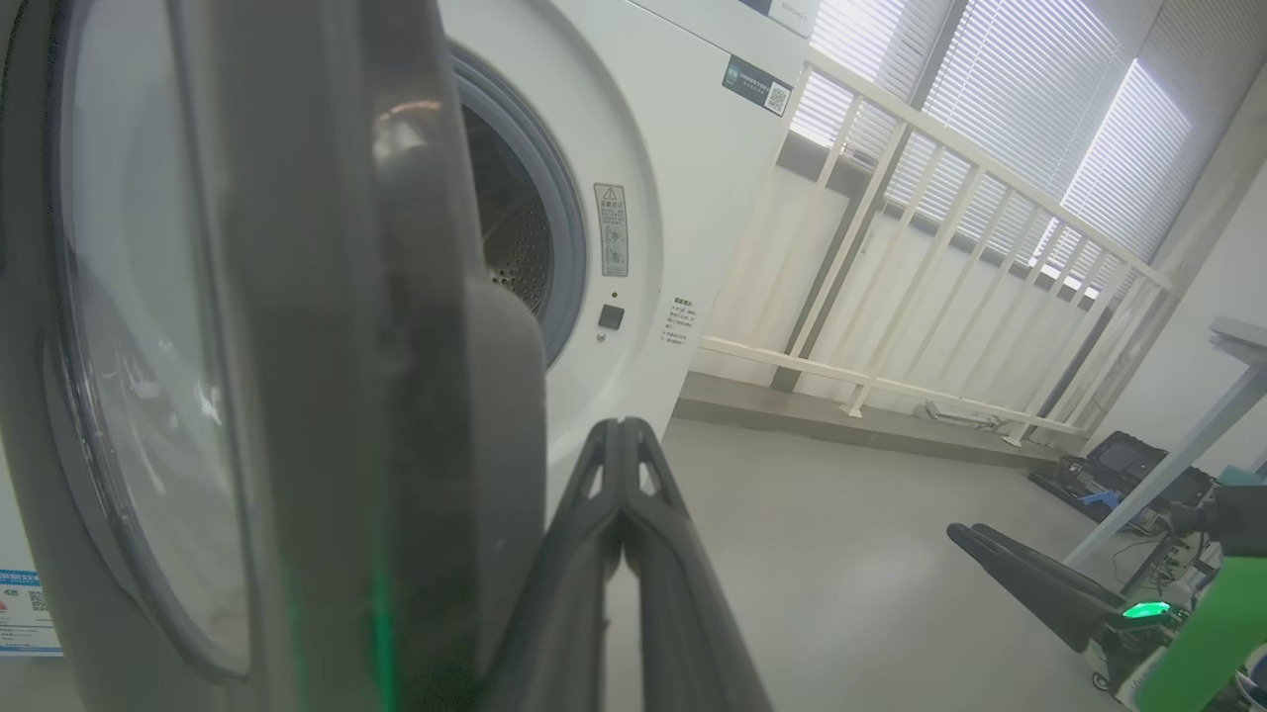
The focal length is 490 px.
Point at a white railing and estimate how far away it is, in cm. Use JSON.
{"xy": [996, 382], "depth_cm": 212.5}
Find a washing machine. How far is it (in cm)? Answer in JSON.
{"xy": [627, 92], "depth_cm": 37.6}
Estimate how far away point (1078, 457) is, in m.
2.448
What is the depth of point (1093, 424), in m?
2.441
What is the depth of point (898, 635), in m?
0.906
